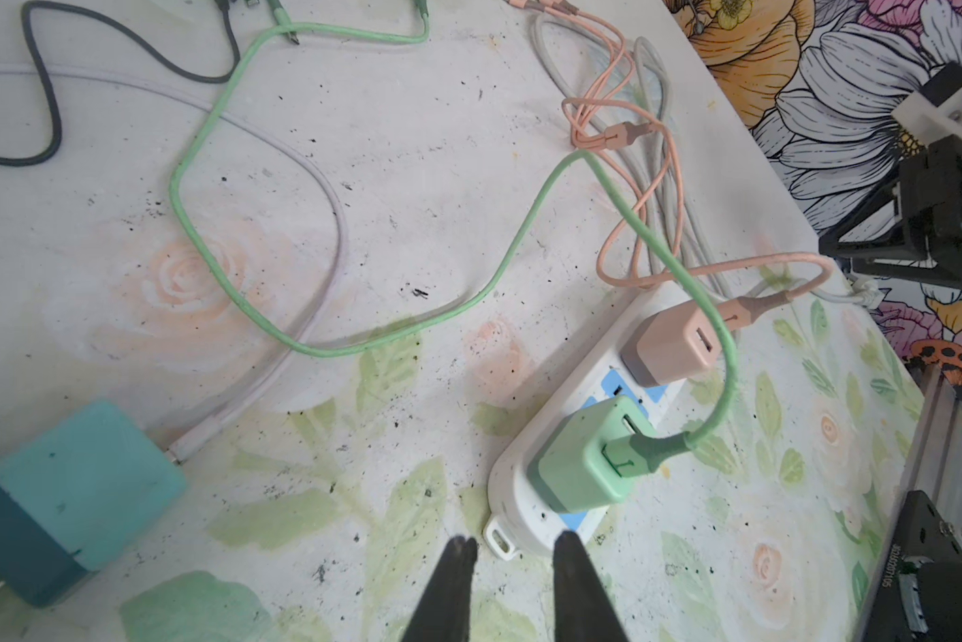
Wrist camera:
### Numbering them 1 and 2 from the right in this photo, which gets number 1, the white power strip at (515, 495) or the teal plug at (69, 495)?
The white power strip

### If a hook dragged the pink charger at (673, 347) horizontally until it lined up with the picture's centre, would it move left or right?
Left

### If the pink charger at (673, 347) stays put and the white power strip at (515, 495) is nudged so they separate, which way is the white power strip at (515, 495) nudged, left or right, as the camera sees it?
Left

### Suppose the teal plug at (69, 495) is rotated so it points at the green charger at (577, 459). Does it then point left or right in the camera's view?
Right

